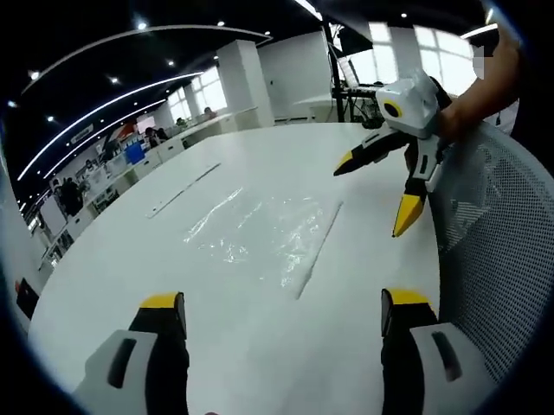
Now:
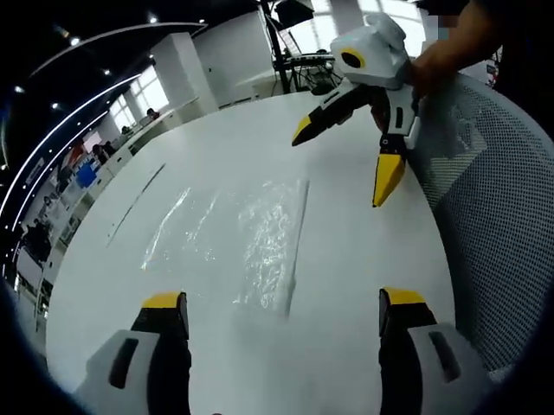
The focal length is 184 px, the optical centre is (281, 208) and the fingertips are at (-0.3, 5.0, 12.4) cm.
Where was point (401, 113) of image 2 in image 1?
[426, 160]
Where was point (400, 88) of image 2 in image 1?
[428, 138]
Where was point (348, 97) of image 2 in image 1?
[386, 140]
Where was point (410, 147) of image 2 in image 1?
[430, 190]
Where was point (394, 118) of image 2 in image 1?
[420, 164]
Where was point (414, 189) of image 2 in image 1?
[428, 227]
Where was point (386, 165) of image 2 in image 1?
[407, 204]
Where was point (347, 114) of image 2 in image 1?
[383, 154]
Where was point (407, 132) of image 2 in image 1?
[428, 178]
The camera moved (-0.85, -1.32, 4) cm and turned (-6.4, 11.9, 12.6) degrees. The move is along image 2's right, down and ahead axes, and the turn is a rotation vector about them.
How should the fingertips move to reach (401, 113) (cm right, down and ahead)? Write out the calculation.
Match in image 1: (426, 160)
Lens distortion: too large to triangulate
Estimated depth ~ 13.9 cm
Right of the camera ~ 12.1 cm
Down from the camera ~ -9.6 cm
From the fingertips = (right, down, depth) - fingertips = (12.1, -9.6, 13.9) - (-0.3, 5.0, 12.4) = (12.4, -14.6, 1.5) cm
Between the fingers? no
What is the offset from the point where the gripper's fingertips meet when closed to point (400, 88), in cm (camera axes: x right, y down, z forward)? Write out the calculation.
Match in image 1: (428, 138)
Lens distortion: too large to triangulate
Estimated depth ~ 13.3 cm
Right of the camera ~ 12.6 cm
Down from the camera ~ -12.8 cm
From the fingertips = (right, down, depth) - fingertips = (12.6, -12.8, 13.3) - (-0.3, 5.0, 12.4) = (12.9, -17.8, 0.9) cm
Between the fingers? no
